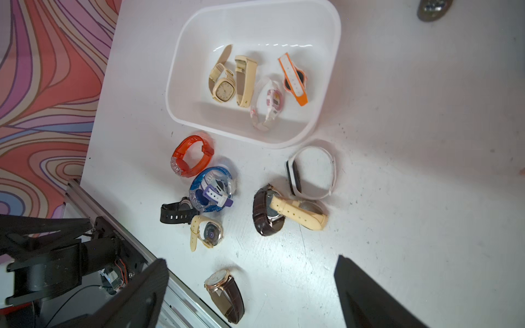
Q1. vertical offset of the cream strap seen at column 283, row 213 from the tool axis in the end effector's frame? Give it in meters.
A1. 0.059 down

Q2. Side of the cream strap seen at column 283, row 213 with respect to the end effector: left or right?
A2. right

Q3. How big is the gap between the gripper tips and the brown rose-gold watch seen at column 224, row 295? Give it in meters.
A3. 0.222

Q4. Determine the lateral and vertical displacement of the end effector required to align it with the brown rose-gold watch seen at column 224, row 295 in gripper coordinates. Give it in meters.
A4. 0.045 to the left and 0.194 down

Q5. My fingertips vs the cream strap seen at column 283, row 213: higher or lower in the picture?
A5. lower

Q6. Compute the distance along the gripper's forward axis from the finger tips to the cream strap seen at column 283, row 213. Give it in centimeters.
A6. 10.9

